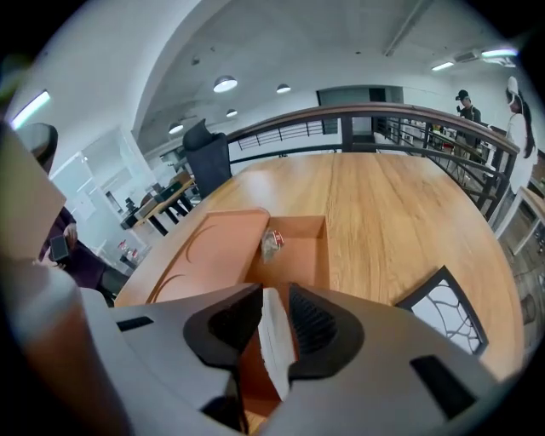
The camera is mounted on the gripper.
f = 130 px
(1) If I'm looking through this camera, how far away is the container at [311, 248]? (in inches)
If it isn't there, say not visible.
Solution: The distance from the camera to the container at [311, 248] is 9.3 inches.
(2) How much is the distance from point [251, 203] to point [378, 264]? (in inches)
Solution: Going straight from point [251, 203] to point [378, 264] covers 15.2 inches.
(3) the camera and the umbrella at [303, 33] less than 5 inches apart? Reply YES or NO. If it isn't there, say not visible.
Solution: not visible
